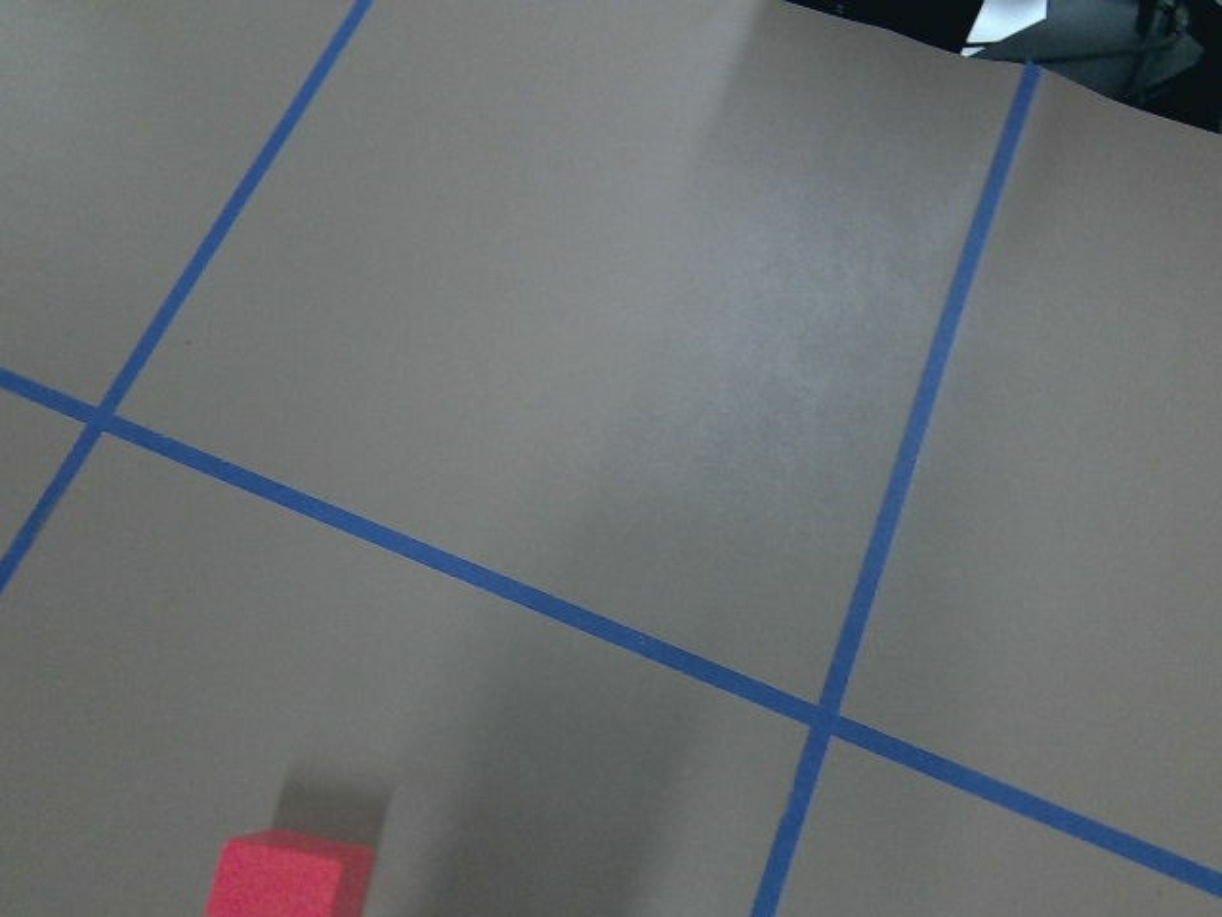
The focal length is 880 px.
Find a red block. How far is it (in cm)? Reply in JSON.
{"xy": [273, 874], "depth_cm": 35.1}
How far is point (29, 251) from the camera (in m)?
0.504
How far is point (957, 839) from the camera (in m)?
0.397
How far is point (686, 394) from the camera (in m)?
0.470
